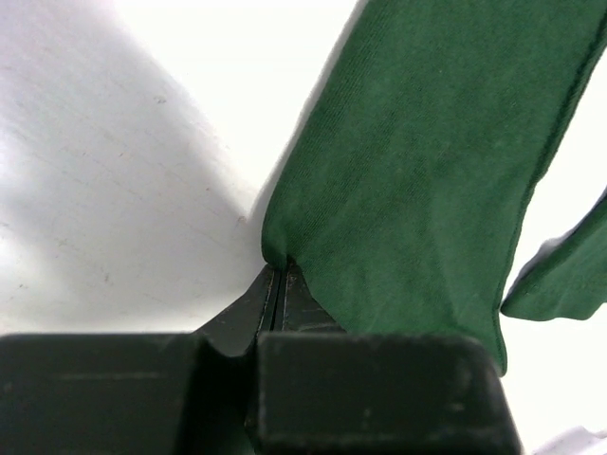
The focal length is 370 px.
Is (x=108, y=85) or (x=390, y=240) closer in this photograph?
(x=108, y=85)

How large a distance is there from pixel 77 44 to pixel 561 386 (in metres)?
0.405

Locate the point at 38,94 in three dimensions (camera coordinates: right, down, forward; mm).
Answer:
(-63, -34, 91)

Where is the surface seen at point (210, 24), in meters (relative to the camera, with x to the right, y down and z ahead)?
(-0.021, -0.050, 0.090)

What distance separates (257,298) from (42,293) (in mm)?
83

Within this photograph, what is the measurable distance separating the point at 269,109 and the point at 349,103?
24 mm

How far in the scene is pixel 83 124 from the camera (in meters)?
0.098

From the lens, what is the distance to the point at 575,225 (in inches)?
6.96

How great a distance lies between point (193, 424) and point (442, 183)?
0.410ft

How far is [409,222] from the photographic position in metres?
0.147

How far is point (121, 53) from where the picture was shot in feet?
0.293

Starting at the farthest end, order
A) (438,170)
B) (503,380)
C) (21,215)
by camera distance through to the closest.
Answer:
(503,380) > (438,170) > (21,215)

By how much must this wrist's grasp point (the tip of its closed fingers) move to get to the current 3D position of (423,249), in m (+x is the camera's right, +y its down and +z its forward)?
(0.060, -0.009, 0.009)

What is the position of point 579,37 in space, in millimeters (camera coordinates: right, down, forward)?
(88, -60, 114)

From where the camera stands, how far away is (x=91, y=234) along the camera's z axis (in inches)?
4.71

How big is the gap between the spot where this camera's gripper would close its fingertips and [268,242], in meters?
0.019

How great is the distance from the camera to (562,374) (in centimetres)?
29.9

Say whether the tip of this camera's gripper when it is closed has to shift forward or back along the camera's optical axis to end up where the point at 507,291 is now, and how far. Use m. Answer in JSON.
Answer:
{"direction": "forward", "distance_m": 0.047}

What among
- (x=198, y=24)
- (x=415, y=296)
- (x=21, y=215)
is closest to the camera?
(x=198, y=24)

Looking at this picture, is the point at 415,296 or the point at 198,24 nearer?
the point at 198,24

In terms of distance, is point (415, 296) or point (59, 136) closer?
point (59, 136)

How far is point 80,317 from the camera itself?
5.57 inches

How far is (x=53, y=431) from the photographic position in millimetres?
30

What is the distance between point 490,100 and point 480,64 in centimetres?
1.4

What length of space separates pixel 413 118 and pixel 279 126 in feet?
0.145

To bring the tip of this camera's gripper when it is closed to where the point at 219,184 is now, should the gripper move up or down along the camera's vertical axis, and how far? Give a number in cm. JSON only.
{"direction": "up", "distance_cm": 3.2}

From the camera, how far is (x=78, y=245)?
0.397 feet
